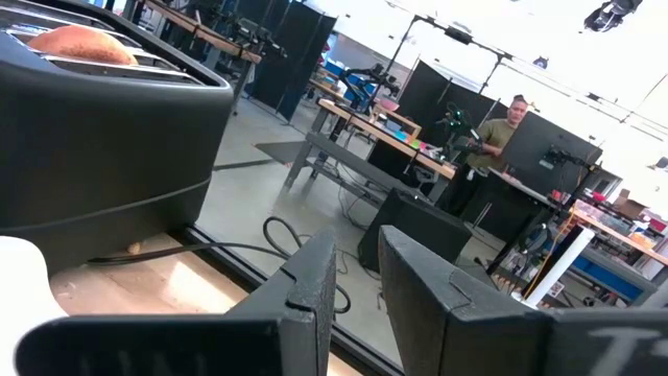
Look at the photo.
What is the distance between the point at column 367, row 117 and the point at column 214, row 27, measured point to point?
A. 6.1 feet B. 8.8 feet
A

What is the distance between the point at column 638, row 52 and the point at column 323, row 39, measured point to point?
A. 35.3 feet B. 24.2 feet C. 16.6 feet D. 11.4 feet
D

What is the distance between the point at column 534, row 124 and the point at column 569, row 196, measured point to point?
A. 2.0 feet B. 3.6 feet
A

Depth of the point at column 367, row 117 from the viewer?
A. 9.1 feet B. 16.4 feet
A

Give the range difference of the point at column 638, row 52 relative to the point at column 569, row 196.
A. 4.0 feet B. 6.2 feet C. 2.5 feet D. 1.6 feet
C

